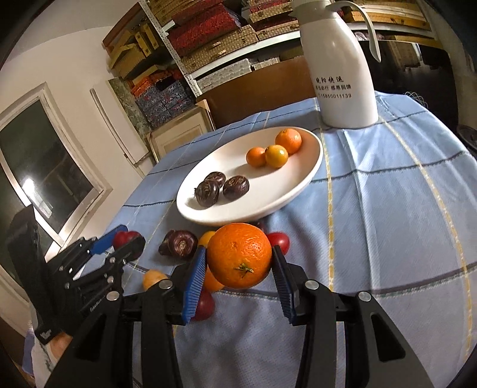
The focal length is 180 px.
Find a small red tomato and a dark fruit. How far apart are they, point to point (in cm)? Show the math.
Small red tomato: pixel (279, 239), depth ≈ 17.9 cm
Dark fruit: pixel (237, 186), depth ≈ 26.7 cm
Gap in the image plane ≈ 7.3 cm
Depth gap = 26.7 - 17.9 = 8.8 cm
Total distance = sqrt(gap in the image plane^2 + depth gap^2) = sqrt(7.3^2 + 8.8^2) = 11.4 cm
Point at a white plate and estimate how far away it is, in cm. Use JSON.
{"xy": [274, 187], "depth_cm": 26.5}
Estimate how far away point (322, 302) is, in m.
0.064
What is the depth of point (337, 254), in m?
0.158
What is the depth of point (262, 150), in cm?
30.3
